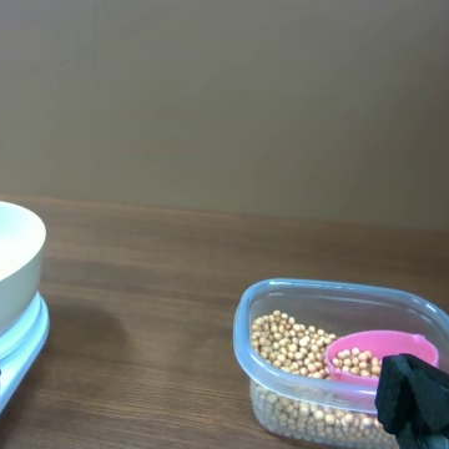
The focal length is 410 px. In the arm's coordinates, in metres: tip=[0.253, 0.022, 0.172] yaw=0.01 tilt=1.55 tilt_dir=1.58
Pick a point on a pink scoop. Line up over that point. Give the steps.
Pink scoop: at (383, 342)
Going straight down, the gripper lands: below the image
Error right in the image ≈ 0.151 m
Error up in the image ≈ 0.172 m
Image right, in the arm's axes = (cos(yaw), sin(yaw)) = (cos(0.01), sin(0.01)) = (1.000, 0.010)
Image up, in the arm's axes = (-sin(yaw), cos(yaw)) = (-0.010, 1.000)
Move = error right × image right + error up × image up = 0.151 × (1.000, 0.010) + 0.172 × (-0.010, 1.000) = (0.149, 0.174) m
New position = tip + move = (0.253, 0.022) + (0.149, 0.174) = (0.402, 0.196) m
Length of the move = √(0.149² + 0.174²) = 0.229 m
Lined up before moving (within 0.02 m)? 0.229 ≥ 0.02, so no
